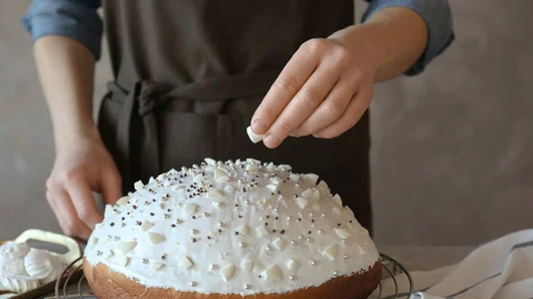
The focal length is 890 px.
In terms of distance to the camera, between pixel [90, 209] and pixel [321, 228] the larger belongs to pixel [90, 209].
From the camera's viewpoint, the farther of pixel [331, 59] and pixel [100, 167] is pixel [100, 167].
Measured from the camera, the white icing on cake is 782 mm away.
